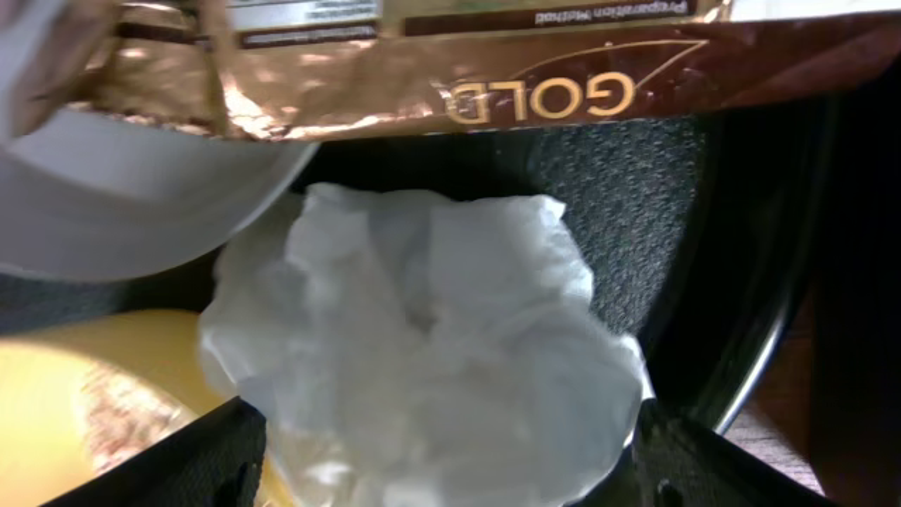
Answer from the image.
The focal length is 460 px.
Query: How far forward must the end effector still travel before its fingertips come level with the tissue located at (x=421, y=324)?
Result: 0.9 cm.
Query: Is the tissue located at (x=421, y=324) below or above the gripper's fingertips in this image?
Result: Above.
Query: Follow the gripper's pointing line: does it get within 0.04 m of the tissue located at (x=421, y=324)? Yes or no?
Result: Yes.
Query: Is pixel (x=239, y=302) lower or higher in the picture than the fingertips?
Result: Higher.
